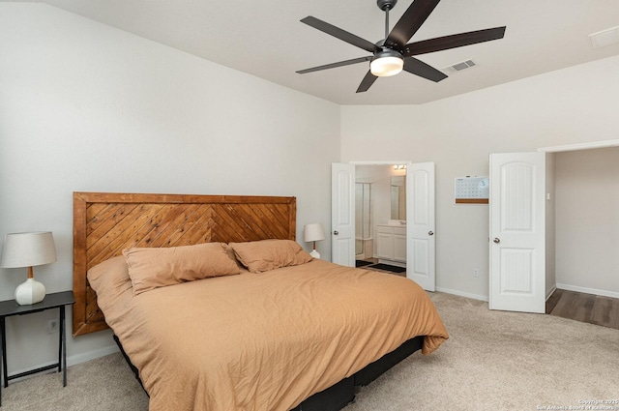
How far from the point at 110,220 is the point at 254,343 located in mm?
2123

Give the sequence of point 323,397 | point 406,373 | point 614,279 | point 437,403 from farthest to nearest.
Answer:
point 614,279
point 406,373
point 437,403
point 323,397

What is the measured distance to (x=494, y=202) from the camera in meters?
4.10

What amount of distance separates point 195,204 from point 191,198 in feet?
0.29

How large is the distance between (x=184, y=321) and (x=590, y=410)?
8.90 feet

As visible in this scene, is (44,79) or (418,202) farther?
(418,202)

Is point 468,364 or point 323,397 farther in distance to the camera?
point 468,364

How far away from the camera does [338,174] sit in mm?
4922

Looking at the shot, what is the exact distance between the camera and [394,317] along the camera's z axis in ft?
7.29

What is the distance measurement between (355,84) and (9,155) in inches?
146

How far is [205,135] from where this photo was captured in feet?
11.6

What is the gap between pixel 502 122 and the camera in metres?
4.27

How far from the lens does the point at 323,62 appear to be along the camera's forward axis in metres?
3.55

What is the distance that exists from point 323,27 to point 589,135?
143 inches

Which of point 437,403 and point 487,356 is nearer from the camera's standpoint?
point 437,403

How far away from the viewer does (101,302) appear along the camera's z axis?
7.95 feet

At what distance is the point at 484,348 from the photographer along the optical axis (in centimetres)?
294

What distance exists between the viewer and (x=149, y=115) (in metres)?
3.12

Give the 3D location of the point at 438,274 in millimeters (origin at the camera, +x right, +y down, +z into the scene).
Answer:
(2055, 1093, 4902)

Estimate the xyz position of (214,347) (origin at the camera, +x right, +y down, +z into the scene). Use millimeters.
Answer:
(-456, 680, 1473)

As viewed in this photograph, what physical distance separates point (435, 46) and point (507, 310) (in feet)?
11.7

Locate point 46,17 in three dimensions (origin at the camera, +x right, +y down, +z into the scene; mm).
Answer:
(-2208, -1578, 2590)

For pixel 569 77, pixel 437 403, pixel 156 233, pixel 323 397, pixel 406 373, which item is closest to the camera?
pixel 323 397
